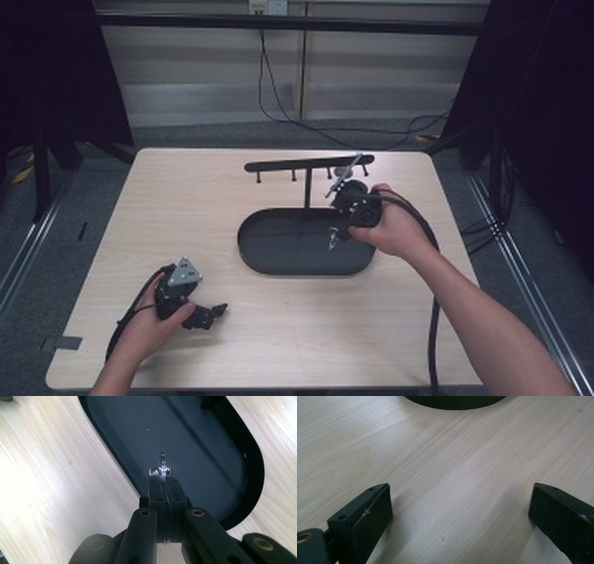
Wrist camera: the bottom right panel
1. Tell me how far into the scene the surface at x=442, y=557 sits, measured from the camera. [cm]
Close to 9.2 cm.
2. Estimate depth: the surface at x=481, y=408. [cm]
Depth: 15.0 cm.
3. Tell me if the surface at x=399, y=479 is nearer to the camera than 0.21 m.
Yes.
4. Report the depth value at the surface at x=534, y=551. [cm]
That's 9.4 cm.
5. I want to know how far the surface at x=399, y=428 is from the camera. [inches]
It's 5.4 in away.
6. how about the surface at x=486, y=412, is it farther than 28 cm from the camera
No.
